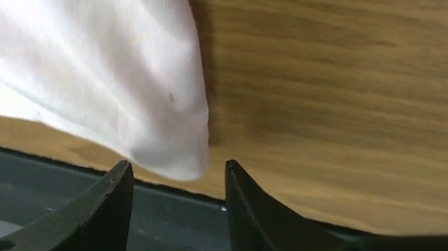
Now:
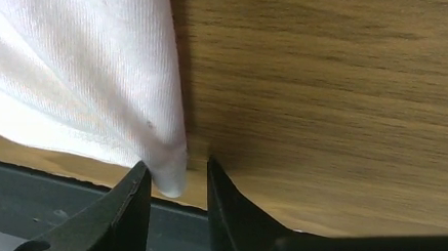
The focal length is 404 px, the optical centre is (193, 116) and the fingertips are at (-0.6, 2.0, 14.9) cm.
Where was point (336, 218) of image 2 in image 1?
[329, 202]
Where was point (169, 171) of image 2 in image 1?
[190, 148]
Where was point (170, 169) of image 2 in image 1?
[192, 146]
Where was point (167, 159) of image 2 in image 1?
[188, 135]
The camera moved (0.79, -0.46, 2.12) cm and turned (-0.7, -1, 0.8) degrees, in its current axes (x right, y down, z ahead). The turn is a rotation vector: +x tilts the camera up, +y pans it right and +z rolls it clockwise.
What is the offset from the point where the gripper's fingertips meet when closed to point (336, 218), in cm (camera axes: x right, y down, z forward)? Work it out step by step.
Same point in image 1: (329, 202)
Lens distortion: small
Corrected for the turn = (329, 202) rotated by (0.7, 1, -0.8) degrees = (338, 195)
Parallax in y = 195 - 218 = -23 px
Pixels from centre = 195 - 116 = 79 px
Depth = (focal length * move down - pixels from centre * move ahead) / parallax = (404 * (-0.46) - 79 * 2.12) / (-23) = (-185.84 - 167.48) / (-23) = -353.32 / (-23) = 15.4 cm
Right of the camera = (x - centre x) * depth / focal length = (336 - 193) * 15.4 / 404 = 5.5 cm
Down from the camera = (y - centre y) * depth / focal length = (218 - 116) * 15.4 / 404 = 3.9 cm
Offset = (right, down, depth) - fingertips = (5.5, 3.9, 15.4) - (-0.6, 2.0, 14.9) = (6.1, 1.9, 0.5) cm
Between the fingers? no
